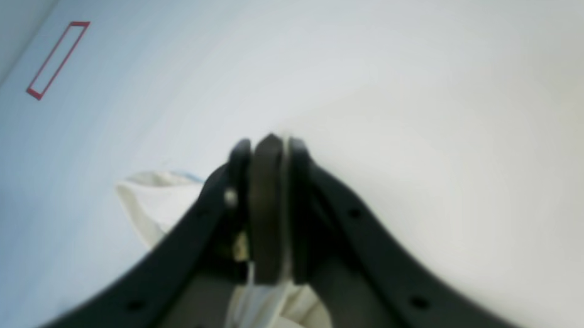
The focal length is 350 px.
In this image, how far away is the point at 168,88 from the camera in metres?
0.417

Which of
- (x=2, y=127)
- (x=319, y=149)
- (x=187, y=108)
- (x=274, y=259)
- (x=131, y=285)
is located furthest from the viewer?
(x=2, y=127)

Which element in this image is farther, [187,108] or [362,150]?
[187,108]

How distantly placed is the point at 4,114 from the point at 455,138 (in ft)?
2.608

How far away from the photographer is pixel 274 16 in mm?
377

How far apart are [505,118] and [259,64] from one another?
225mm

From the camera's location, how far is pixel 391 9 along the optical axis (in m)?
0.304

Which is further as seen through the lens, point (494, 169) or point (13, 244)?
point (13, 244)

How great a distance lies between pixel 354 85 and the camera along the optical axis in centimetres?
28.7

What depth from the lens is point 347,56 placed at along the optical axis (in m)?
0.305

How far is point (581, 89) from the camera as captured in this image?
0.685ft

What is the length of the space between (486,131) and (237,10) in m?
0.312

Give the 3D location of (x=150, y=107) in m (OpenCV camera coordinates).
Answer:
(-0.173, -0.068, 0.418)

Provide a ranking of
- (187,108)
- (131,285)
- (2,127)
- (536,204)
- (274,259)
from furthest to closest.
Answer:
(2,127) → (187,108) → (536,204) → (274,259) → (131,285)

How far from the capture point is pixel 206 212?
8.5 cm

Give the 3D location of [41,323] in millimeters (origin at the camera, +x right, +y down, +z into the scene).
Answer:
(-265, 169, 344)

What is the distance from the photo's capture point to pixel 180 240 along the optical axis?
7.4cm

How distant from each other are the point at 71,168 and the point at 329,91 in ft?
1.195

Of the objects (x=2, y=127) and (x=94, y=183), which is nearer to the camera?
(x=94, y=183)

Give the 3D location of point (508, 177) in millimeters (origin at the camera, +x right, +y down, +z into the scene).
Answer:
(127, 8, 206)

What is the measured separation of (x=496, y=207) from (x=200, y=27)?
389mm

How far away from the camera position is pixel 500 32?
248 millimetres

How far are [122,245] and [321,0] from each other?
316 mm
